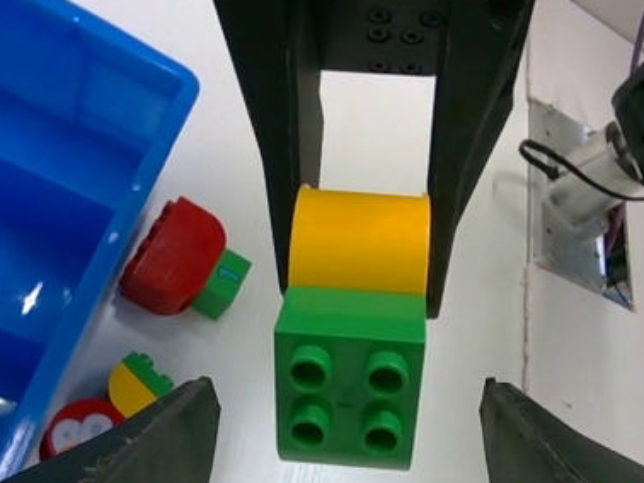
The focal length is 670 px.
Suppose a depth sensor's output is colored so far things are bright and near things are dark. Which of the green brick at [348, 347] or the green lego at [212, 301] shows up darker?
The green brick

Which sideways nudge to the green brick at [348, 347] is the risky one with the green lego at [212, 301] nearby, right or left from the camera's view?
Left

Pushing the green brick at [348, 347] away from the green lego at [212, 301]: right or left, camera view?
Right

